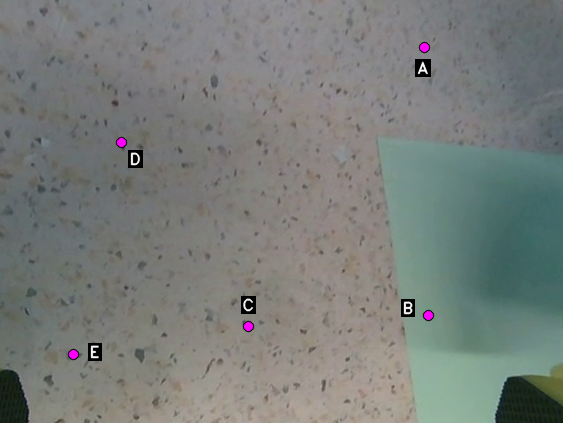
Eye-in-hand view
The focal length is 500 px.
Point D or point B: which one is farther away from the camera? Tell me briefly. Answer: I'd go with point B.
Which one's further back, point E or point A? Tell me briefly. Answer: That's point A.
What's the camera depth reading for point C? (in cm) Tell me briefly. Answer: Roughly 18.0 cm from the viewpoint.
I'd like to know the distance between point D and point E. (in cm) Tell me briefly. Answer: That's roughly 7.2 cm.
